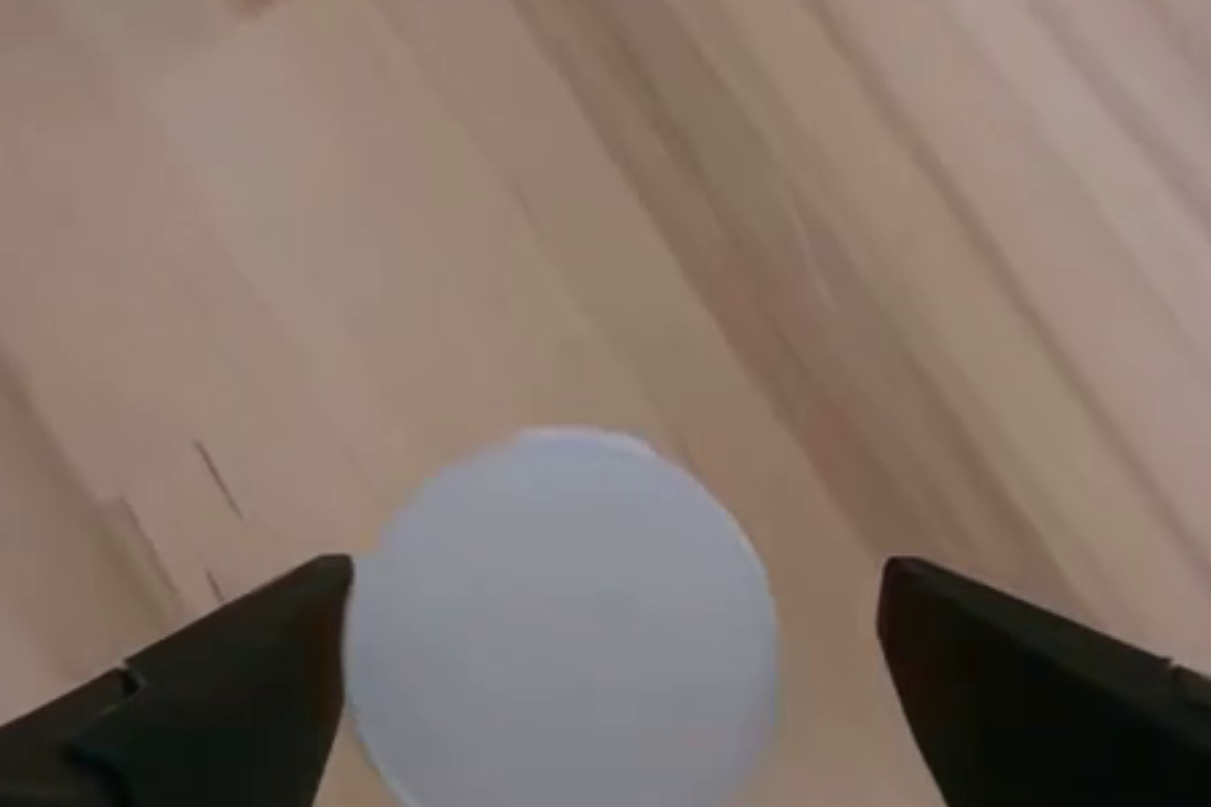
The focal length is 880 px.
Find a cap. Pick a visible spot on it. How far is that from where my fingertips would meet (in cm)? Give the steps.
Where the fingertips would meet: at (627, 589), depth: about 10.9 cm
Cap: at (567, 641), depth: about 9.0 cm
Forward = object depth - fingertip depth = 9.0 - 10.9 = -1.9 cm
Right of the fingertips: about -0.8 cm
Down from the fingertips: about 0.2 cm
Distance = sqrt(forward^2 + right^2 + down^2) = sqrt((-1.9)^2 + (-0.8)^2 + 0.2^2) = 2.1 cm
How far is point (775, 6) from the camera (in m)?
0.173
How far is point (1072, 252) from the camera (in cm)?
16.9
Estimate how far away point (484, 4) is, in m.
0.172
